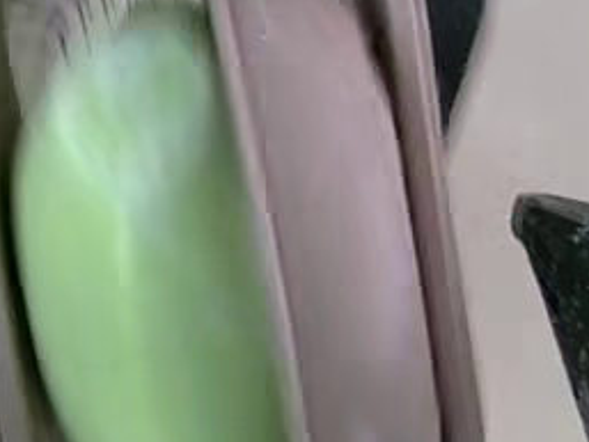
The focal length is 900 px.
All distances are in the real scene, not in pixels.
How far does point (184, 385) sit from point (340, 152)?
0.02 m

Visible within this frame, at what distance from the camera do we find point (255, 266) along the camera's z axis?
2.79 inches

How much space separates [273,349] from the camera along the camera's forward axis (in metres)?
0.07

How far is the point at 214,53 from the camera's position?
73 mm

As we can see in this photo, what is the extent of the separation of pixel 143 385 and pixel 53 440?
0.02 meters

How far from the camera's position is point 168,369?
0.07 meters

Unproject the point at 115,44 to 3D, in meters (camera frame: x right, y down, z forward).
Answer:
(-0.015, -0.015, 0.073)

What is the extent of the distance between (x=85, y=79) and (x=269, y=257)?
0.02 meters

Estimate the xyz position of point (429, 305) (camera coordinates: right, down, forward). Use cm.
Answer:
(1.1, 0.7, 7.6)

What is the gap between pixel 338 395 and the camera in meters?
0.07

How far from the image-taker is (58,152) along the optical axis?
0.07 meters

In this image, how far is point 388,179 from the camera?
75 millimetres

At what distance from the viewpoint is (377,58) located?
7.6cm

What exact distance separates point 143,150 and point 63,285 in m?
0.01

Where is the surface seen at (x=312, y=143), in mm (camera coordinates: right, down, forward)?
(1, -6, 71)

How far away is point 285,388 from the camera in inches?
2.79
